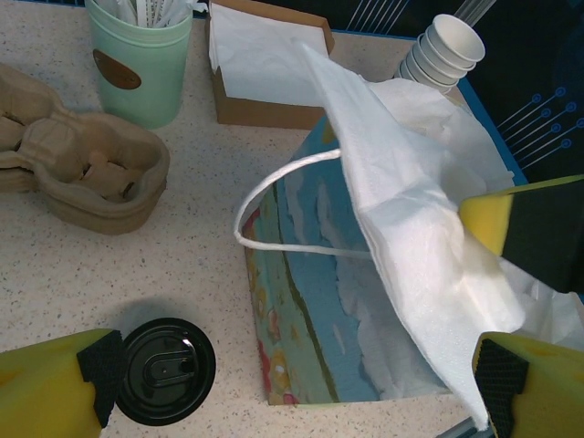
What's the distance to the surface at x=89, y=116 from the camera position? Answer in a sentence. The depth of the surface at x=89, y=116 is 0.356 m.
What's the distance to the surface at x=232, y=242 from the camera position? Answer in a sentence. The depth of the surface at x=232, y=242 is 0.450 m.
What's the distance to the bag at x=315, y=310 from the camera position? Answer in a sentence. The depth of the bag at x=315, y=310 is 0.255 m.
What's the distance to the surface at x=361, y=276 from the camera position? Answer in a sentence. The depth of the surface at x=361, y=276 is 0.204 m.
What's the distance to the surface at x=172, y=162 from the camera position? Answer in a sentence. The depth of the surface at x=172, y=162 is 0.466 m.
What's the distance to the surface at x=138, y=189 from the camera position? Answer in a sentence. The depth of the surface at x=138, y=189 is 0.350 m.
